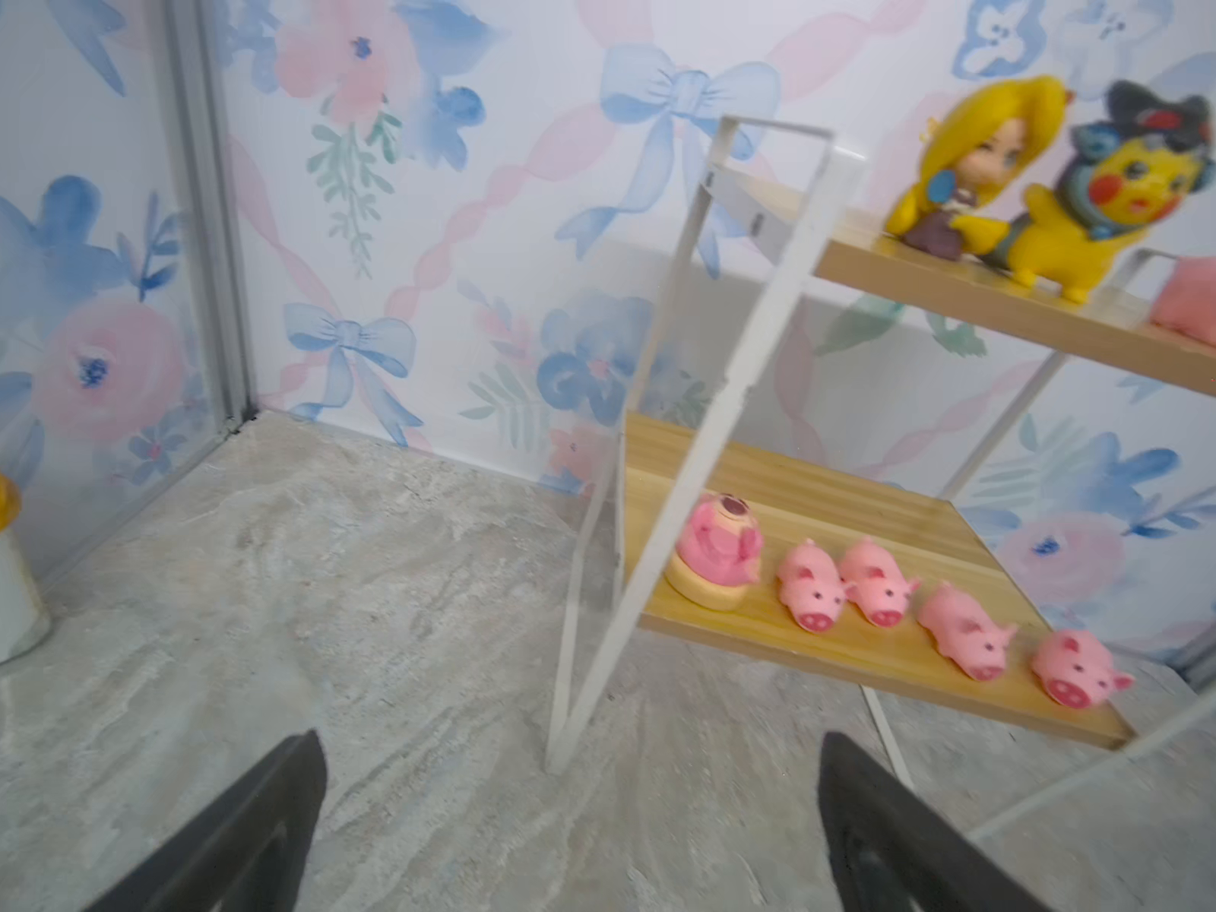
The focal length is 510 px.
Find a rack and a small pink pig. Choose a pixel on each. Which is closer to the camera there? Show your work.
Rack: at (809, 501), depth ≈ 37.7 cm
Small pink pig: at (1072, 663), depth ≈ 27.5 cm
Comparison: 27.5 < 37.7
Answer: small pink pig
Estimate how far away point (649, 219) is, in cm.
46.1
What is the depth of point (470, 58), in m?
0.41
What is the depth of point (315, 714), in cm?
33.6
